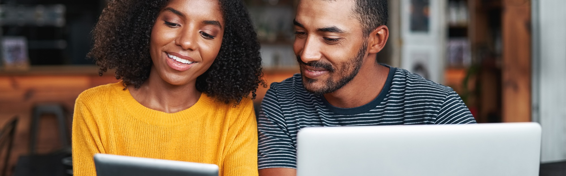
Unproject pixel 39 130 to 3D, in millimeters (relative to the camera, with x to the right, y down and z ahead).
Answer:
(-1726, 301, 3166)

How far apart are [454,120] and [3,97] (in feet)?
10.3

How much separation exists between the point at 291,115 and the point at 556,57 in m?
1.47

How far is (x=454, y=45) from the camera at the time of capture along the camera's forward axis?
5.41 meters

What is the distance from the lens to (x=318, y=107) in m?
1.33

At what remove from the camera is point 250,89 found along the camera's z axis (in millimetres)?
1425

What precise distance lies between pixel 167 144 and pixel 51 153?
2.99ft

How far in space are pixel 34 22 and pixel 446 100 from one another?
5358 mm

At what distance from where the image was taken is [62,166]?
1659 mm

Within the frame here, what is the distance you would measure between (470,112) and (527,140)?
450 millimetres

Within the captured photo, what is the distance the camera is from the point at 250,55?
1.44 meters

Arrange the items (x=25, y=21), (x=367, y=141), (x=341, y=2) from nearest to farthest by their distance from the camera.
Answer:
(x=367, y=141) → (x=341, y=2) → (x=25, y=21)

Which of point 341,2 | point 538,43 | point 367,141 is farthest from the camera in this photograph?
point 538,43

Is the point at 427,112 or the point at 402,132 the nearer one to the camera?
the point at 402,132

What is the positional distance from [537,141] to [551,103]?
158 cm

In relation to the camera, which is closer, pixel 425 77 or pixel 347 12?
pixel 347 12

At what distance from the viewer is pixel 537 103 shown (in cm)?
219

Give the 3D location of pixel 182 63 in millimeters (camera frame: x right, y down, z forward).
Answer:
(-278, -66, 1232)

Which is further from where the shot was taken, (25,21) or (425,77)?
(25,21)

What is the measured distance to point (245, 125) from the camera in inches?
52.0

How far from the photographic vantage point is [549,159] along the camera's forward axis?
2162 mm

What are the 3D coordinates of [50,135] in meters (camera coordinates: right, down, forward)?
(-1.66, 0.34, 3.19)

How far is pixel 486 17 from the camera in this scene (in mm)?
3242
